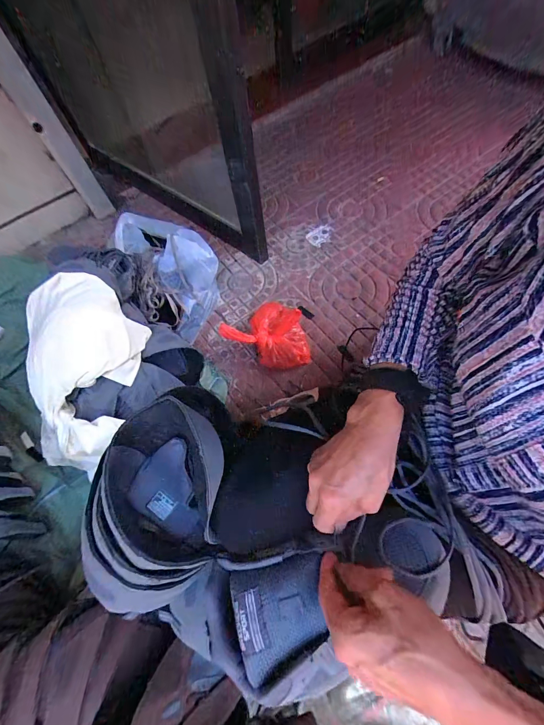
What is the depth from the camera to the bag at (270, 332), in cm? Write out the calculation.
Opposite edges: (219, 334), (305, 334)
True span across the view ≈ 24.0 cm
Span in the image = 305 − 219 = 86 px
Focal length ≈ 300 px
Depth = focal length × true span ÷ span in the image = 300 × 24.0 ÷ 86 = 83.7 cm
